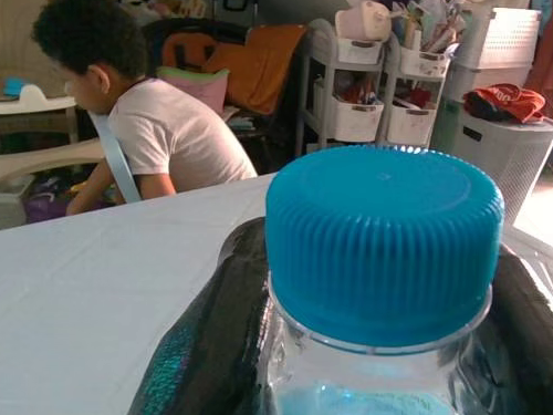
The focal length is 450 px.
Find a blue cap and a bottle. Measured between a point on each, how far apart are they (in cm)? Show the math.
Blue cap: pixel (364, 221), depth ≈ 5.7 cm
Bottle: pixel (342, 251), depth ≈ 5.7 cm
Offset in the image plane ≈ 0.5 cm
Depth offset = 5.7 - 5.7 = 0.0 cm
Distance = √(offset in the image plane² + depth offset²) = √(0.5² + 0.0²) = 0.5 cm
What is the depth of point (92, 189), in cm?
99.2
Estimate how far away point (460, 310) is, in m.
0.061
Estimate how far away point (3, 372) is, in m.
0.267
